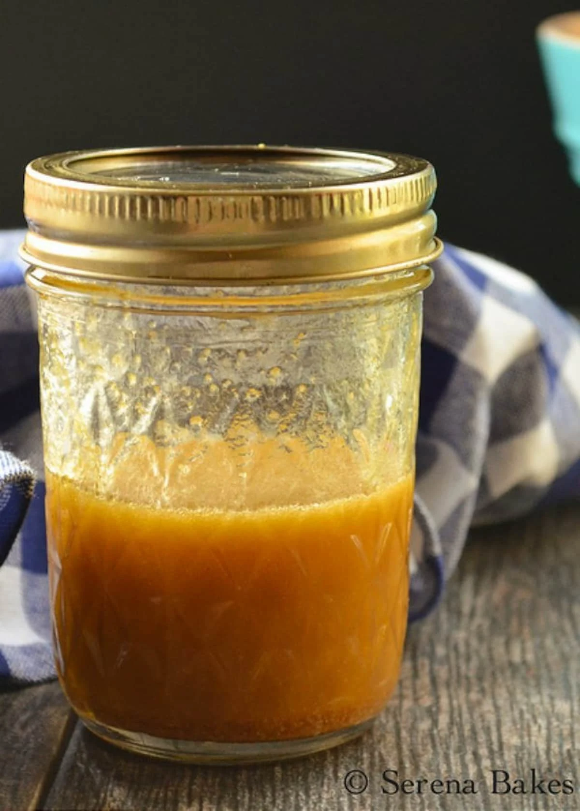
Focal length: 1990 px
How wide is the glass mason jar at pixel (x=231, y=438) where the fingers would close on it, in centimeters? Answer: 6.3 cm
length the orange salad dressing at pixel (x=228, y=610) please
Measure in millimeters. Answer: 62 mm
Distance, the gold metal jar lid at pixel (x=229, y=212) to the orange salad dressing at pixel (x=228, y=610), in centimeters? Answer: 7.1 cm
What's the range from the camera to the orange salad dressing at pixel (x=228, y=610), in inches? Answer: 13.5 in
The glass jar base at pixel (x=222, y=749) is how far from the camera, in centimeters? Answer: 35.1 cm
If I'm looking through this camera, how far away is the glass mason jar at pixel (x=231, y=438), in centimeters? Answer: 34.3 cm
